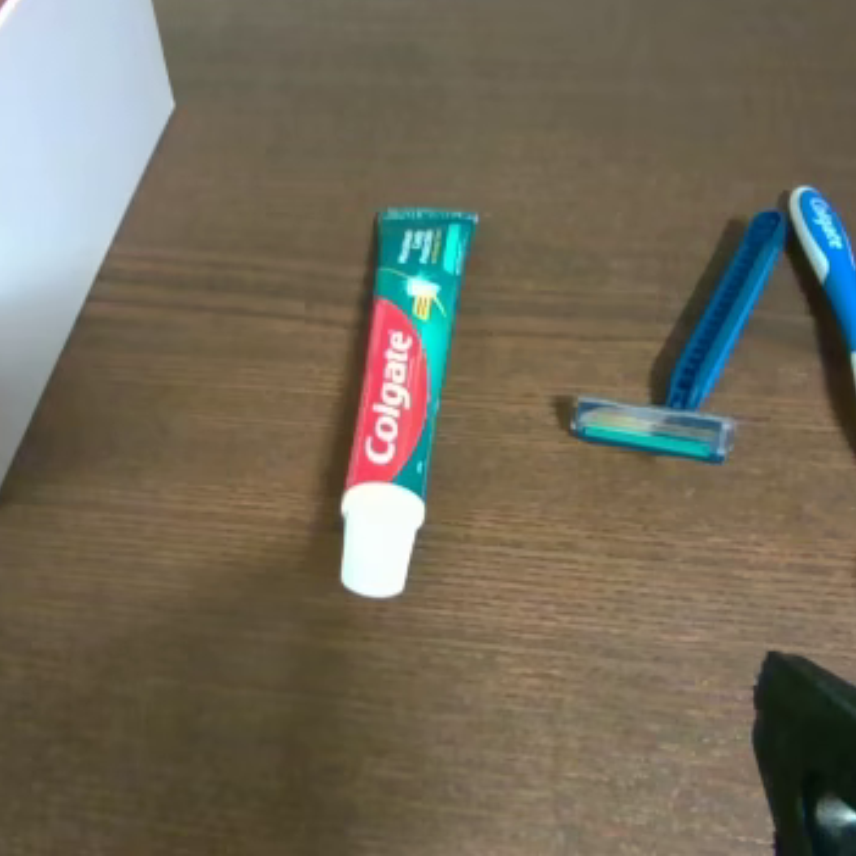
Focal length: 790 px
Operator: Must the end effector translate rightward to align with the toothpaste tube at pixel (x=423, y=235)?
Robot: Yep.
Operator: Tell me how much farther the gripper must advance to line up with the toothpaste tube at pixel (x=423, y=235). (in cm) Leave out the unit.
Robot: 18.9
